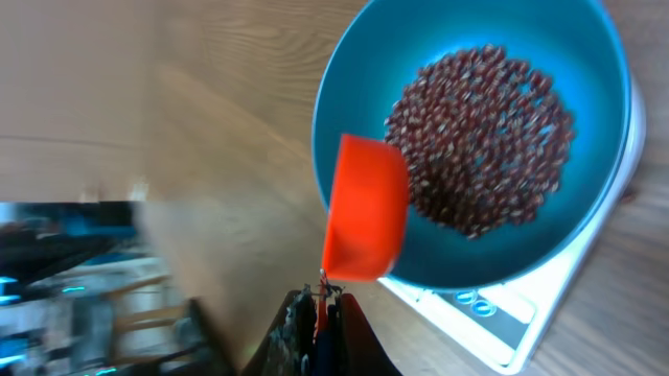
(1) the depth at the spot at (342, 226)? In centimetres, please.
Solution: 12.2 centimetres
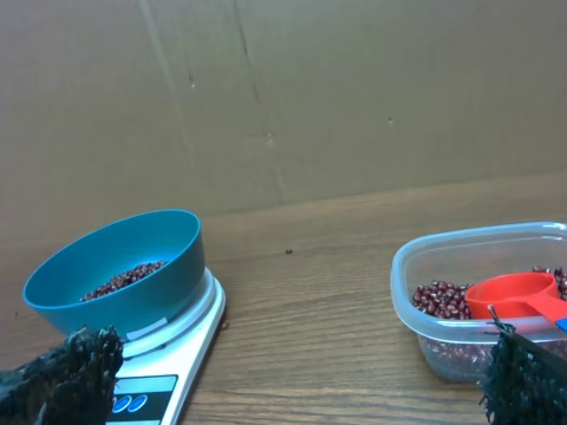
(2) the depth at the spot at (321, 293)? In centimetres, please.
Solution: 41.4 centimetres
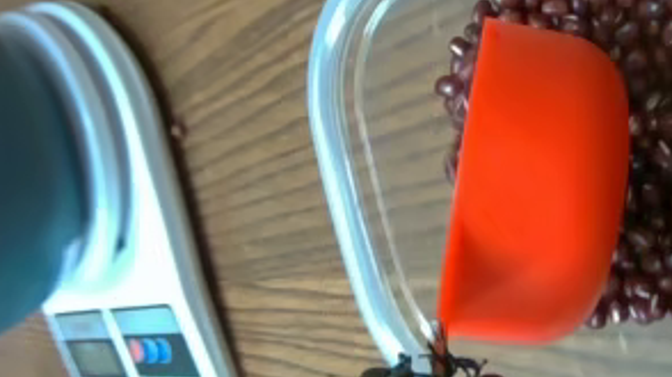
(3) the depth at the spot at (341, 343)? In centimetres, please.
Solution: 31.4 centimetres
